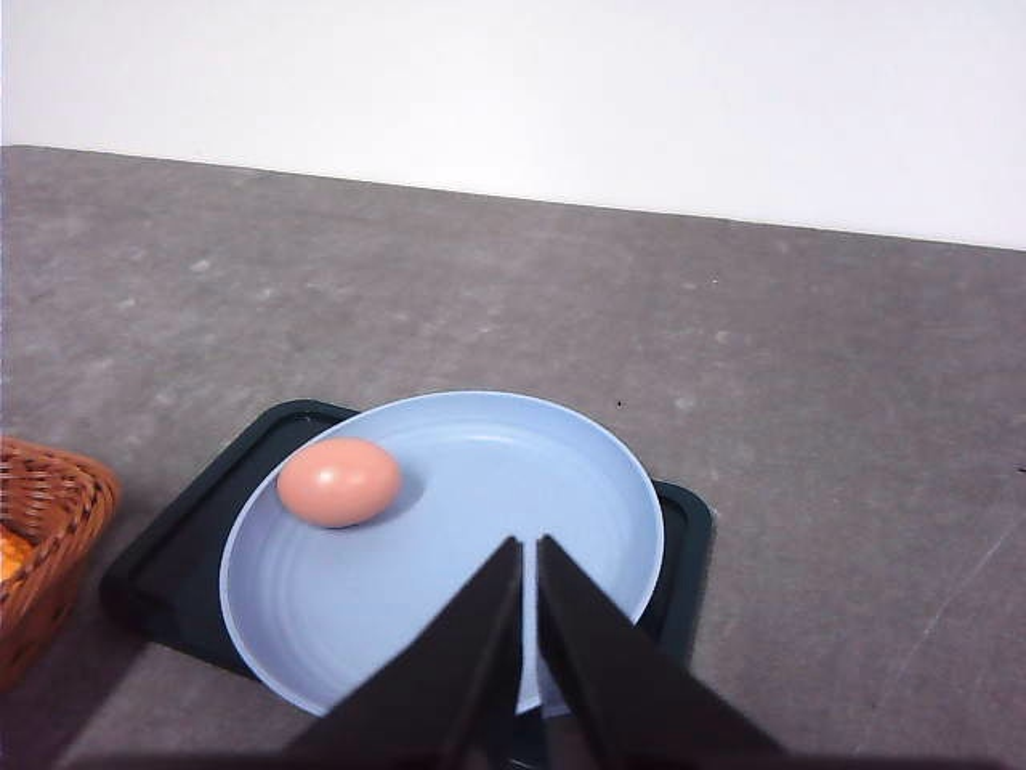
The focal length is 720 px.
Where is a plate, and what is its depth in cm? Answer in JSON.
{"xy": [323, 605], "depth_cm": 33.0}
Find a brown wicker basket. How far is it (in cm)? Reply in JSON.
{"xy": [58, 496], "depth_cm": 32.5}
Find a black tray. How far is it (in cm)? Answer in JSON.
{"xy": [157, 589], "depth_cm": 34.3}
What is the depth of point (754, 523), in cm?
37.8
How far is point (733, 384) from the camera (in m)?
0.473
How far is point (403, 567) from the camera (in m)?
0.348
